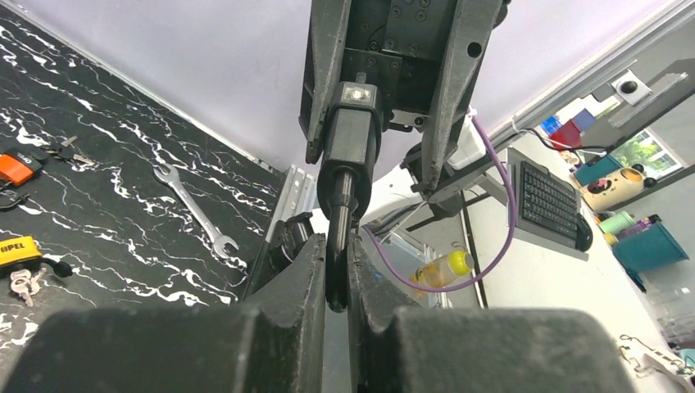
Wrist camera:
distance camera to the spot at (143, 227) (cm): 59.2
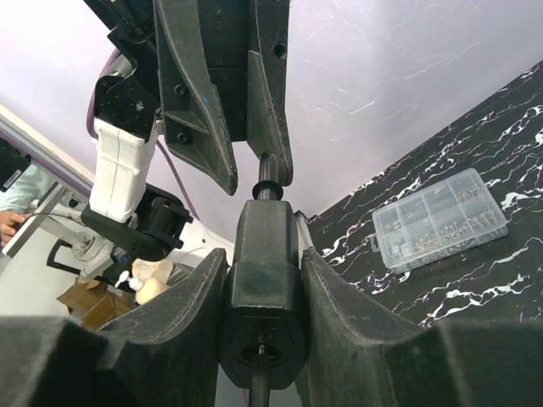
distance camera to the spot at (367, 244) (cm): 74.8
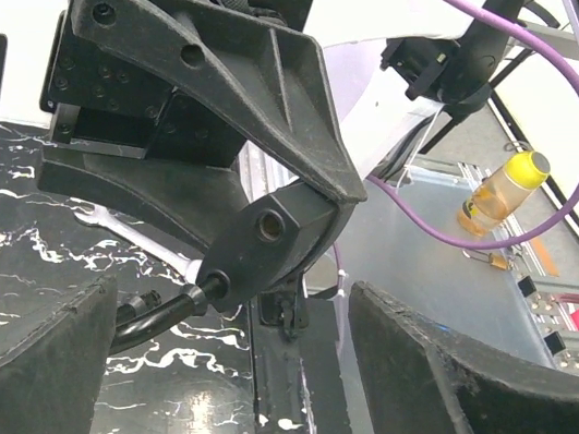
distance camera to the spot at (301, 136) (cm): 18.3
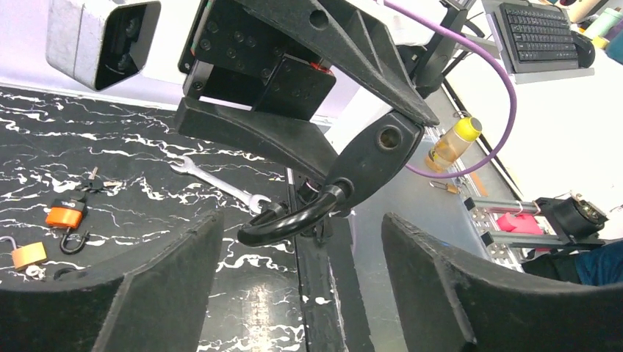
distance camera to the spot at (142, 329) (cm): 7.6
